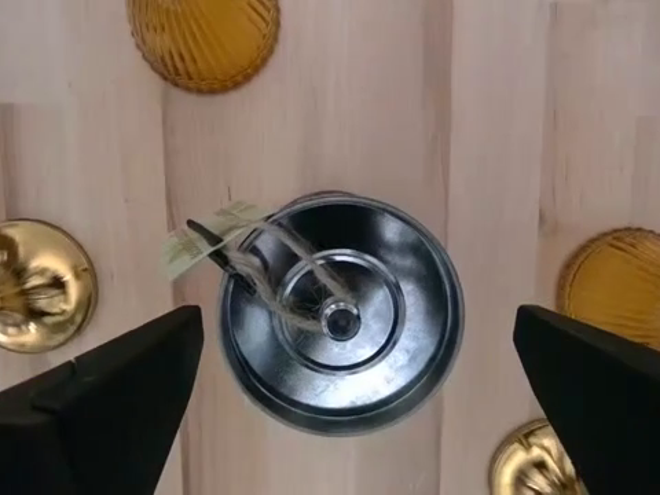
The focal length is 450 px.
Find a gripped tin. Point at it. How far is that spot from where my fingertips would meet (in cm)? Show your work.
Where the fingertips would meet: pixel (363, 329), depth ≈ 11.0 cm
Gripped tin: pixel (338, 380), depth ≈ 13.5 cm
Forward = object depth − fingertip depth = 13.5 − 11.0 = 2.5 cm
Right of the fingertips ≈ -0.5 cm
Down from the fingertips ≈ 2.0 cm
Total distance = √(forward² + right² + down²) = √(2.5² + (-0.5)² + 2.0²) = 3.2 cm
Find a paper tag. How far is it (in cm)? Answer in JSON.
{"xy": [186, 248], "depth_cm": 13.2}
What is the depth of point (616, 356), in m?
0.07
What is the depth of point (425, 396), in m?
0.14
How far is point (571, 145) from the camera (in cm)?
21.9
